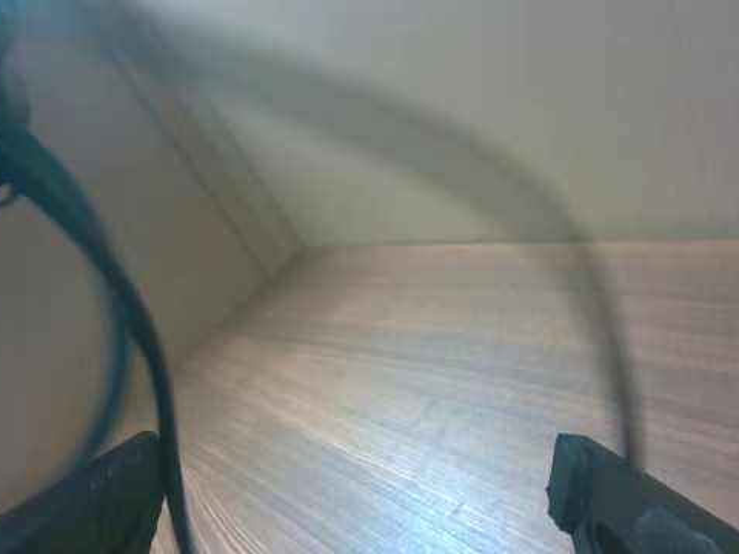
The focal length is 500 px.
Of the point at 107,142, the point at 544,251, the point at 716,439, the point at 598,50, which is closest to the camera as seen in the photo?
the point at 716,439

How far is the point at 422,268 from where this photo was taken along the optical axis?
31.39 inches

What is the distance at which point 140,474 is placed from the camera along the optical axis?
8.4 cm

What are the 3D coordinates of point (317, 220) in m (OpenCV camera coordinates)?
(-0.108, -0.118, 1.050)

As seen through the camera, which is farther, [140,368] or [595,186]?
[140,368]

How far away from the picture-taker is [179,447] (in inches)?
28.74

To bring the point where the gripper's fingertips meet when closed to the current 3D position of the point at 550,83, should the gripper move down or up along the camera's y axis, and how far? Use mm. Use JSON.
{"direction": "up", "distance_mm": 244}

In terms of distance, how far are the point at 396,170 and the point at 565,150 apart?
280 mm

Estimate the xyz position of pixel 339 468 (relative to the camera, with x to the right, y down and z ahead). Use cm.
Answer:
(-3.2, 20.5, 53.2)

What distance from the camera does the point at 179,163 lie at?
3.265ft

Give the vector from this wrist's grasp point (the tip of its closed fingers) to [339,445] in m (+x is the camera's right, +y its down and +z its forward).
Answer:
(-0.033, 0.155, 0.466)

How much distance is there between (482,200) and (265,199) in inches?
21.80

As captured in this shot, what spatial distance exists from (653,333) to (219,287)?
816 millimetres

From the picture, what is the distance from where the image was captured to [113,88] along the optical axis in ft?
3.032

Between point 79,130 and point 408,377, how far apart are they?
75.0cm

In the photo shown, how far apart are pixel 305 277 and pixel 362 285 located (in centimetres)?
19.3

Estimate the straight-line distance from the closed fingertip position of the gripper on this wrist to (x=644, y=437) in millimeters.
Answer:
379

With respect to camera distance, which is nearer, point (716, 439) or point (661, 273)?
point (716, 439)

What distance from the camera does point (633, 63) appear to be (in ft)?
1.557

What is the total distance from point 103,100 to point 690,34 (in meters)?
0.919

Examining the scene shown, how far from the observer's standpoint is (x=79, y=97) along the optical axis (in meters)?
0.892

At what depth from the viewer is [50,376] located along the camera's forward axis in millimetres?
860

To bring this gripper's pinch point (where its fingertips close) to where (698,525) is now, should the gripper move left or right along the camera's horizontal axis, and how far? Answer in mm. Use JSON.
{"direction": "right", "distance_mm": 41}

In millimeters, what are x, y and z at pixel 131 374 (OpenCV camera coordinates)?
(-449, 185, 937)

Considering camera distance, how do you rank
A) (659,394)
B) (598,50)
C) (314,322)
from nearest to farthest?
1. (659,394)
2. (598,50)
3. (314,322)

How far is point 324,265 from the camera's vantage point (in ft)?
3.317

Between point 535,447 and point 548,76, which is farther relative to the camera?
point 548,76
